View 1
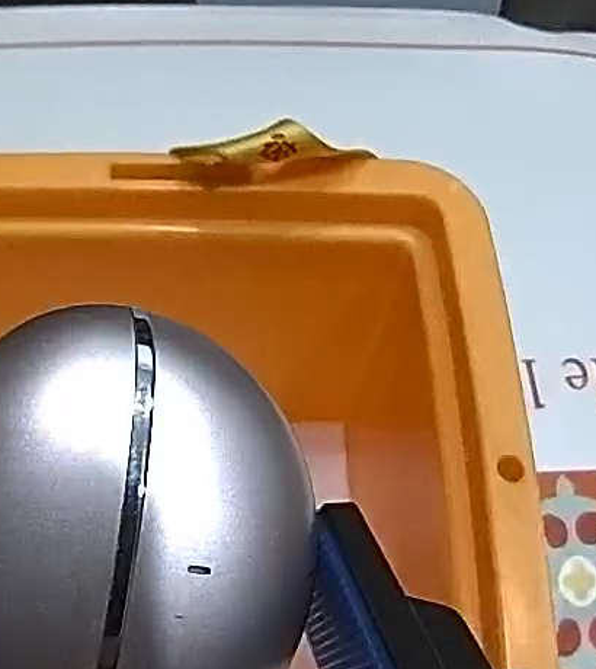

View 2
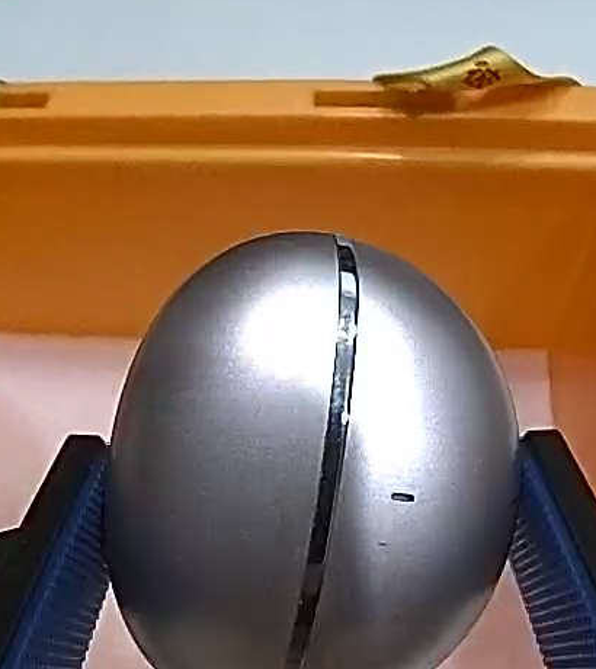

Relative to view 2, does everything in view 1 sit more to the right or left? Left.
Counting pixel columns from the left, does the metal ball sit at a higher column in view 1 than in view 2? No.
